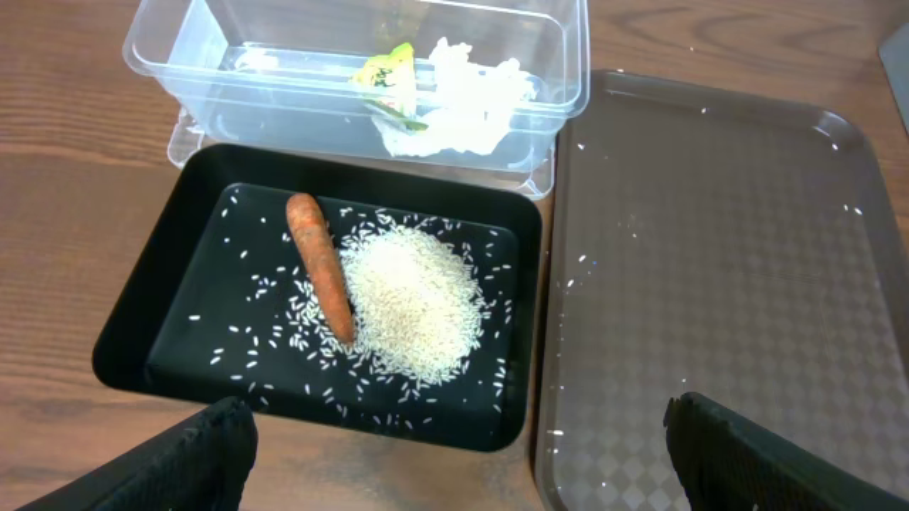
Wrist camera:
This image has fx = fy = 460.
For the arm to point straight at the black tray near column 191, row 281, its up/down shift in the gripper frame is 9.6 centimeters down.
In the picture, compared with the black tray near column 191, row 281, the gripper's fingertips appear lower.
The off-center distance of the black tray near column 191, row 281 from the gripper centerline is 19.8 centimeters left.
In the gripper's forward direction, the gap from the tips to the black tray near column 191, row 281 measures 22.7 centimeters.
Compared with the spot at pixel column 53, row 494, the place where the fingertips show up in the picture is higher.
